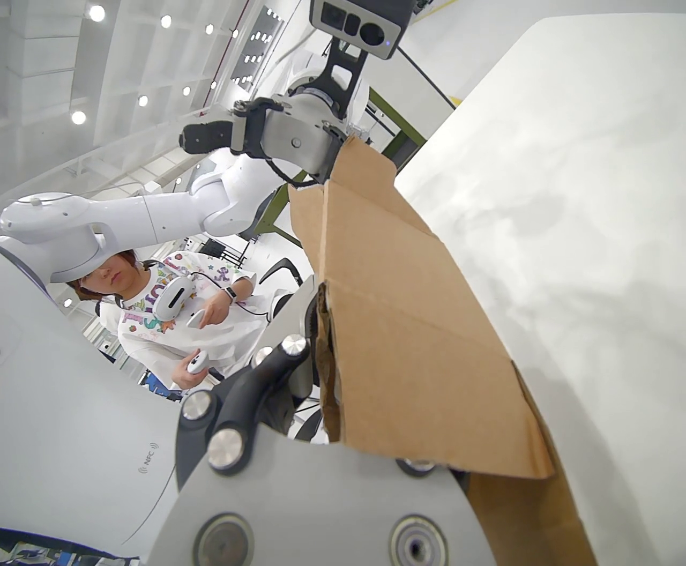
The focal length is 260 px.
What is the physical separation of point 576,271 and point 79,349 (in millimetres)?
559

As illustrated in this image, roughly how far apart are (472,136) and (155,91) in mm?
6332

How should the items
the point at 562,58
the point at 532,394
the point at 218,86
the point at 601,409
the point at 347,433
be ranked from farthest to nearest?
the point at 218,86
the point at 562,58
the point at 532,394
the point at 601,409
the point at 347,433

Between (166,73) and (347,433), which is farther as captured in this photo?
(166,73)

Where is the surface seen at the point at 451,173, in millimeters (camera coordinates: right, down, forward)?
(176, -147, 388)

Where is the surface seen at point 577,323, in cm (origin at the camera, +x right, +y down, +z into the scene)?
(18.6, 4.3, 18.5)

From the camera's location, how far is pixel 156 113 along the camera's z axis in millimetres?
4863

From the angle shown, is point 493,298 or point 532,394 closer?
point 532,394

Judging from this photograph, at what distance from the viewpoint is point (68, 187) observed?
3862 mm

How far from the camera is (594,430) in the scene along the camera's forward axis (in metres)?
0.15

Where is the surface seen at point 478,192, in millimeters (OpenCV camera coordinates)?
(187, -101, 330)

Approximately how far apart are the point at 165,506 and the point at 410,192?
0.60 metres

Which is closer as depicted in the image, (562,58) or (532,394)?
(532,394)

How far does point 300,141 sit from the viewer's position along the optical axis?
0.697 feet

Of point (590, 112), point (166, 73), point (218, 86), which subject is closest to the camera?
point (590, 112)

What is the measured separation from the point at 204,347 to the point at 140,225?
0.50 m

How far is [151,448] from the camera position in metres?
0.32

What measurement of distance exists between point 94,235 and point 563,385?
629mm

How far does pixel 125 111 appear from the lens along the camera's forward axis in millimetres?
4214

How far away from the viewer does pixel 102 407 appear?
304 mm

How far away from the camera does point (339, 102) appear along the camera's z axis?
0.26m

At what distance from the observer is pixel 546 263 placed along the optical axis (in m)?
0.23

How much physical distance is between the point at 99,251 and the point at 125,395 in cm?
24.1
